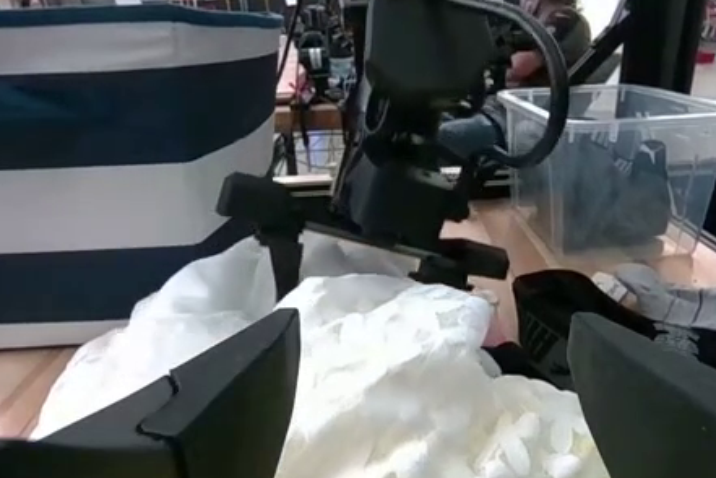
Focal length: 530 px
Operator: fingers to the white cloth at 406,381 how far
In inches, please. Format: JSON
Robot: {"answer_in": 4.5}
